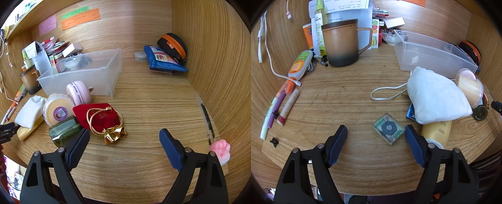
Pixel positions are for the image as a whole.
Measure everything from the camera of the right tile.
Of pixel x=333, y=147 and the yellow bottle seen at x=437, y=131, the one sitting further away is the yellow bottle seen at x=437, y=131.
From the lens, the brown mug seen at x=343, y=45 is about 18cm away.
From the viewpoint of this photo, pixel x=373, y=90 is 17cm away.
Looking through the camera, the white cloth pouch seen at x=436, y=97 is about 10cm away.
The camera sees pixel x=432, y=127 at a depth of 10cm.
